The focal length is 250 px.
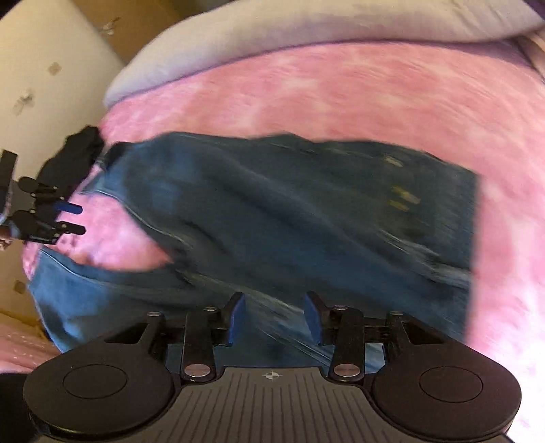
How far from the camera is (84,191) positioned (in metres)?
0.573

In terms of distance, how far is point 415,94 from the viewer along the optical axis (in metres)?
0.327

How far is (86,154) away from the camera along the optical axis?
0.633m

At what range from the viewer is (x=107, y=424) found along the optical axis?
3.3cm

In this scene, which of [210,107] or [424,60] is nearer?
[424,60]

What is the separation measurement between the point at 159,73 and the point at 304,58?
0.539m

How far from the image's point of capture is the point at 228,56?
1.881ft

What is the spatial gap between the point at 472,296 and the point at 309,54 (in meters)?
0.592

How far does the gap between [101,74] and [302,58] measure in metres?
1.639

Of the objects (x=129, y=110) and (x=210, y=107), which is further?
(x=129, y=110)

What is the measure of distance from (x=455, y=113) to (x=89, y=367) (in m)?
0.471

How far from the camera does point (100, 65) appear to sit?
3.943 feet

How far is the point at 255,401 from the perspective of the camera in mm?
48

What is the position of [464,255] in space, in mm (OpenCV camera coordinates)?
(189, 16, 190)

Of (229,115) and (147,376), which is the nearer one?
(147,376)

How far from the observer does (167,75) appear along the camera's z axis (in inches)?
27.65

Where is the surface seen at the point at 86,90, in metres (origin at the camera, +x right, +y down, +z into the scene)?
(-1.244, -1.019, 1.199)

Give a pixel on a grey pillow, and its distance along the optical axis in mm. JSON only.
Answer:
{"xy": [307, 37], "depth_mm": 462}

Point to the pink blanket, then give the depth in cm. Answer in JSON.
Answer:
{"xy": [341, 92], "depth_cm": 39.4}

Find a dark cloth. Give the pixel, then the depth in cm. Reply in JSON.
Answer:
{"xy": [73, 157], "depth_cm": 63.0}

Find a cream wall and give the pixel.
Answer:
(41,85)
